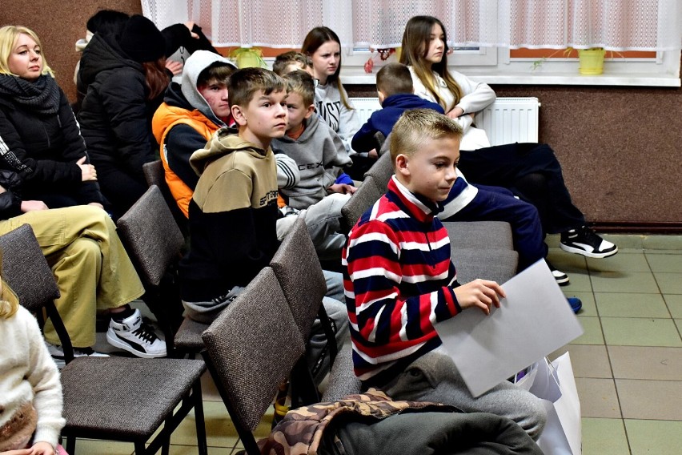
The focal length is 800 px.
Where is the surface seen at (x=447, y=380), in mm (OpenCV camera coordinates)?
(250, 359, 1861)

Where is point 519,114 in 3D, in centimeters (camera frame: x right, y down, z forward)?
(99, -62, 438)

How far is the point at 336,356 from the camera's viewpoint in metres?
2.25

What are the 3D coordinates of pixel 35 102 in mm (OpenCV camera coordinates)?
(-1259, -517, 3279)

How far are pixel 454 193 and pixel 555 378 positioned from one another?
127 cm

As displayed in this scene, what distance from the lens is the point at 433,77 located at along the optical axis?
13.9ft

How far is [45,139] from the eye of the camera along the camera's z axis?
11.0 ft

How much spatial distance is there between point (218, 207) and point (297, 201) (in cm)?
80

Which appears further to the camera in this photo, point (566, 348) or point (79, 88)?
point (79, 88)

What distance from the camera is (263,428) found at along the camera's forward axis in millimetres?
2641

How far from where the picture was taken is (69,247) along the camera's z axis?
3.03 meters

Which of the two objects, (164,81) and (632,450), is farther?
(164,81)

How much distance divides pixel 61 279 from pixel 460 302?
1.81 meters

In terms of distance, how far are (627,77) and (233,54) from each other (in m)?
2.17

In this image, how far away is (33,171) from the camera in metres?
3.25

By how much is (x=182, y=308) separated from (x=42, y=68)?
120cm

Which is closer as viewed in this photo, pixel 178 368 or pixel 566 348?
pixel 178 368

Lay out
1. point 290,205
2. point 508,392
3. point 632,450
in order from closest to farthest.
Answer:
point 508,392
point 632,450
point 290,205

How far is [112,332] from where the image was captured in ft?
10.7

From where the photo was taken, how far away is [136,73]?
367cm

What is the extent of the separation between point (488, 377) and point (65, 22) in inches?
147

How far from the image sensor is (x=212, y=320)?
248 cm

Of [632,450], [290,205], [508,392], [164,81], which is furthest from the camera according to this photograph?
[164,81]
